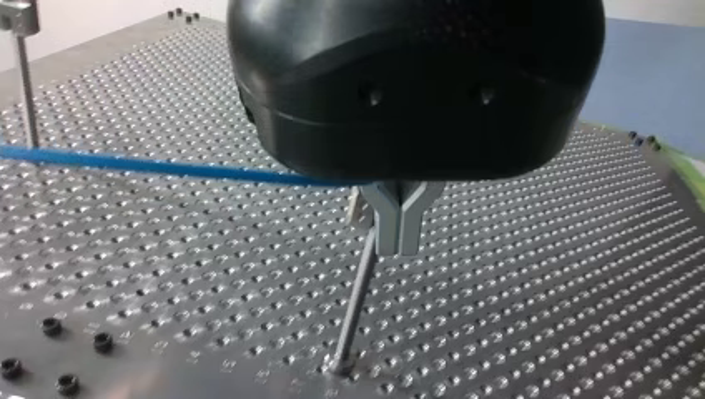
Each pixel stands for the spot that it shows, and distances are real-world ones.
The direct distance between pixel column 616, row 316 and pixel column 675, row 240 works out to 19.5 cm.
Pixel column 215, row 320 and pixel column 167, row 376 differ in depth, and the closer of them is pixel column 167, row 376.
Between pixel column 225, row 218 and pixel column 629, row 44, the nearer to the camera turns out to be pixel column 225, row 218.
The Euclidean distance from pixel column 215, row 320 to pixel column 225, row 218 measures 11.0 cm.
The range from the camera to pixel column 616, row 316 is 40.4 cm.
